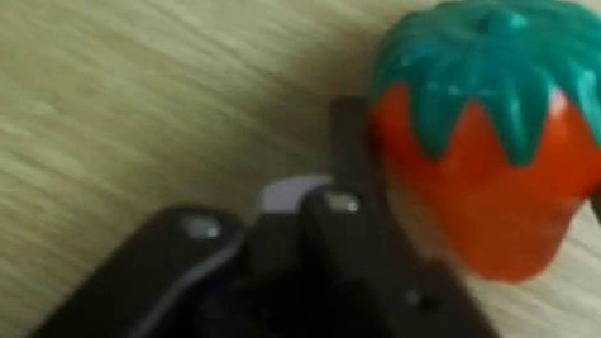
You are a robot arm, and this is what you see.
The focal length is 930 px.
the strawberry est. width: 4.2 centimetres
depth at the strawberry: 13.8 centimetres
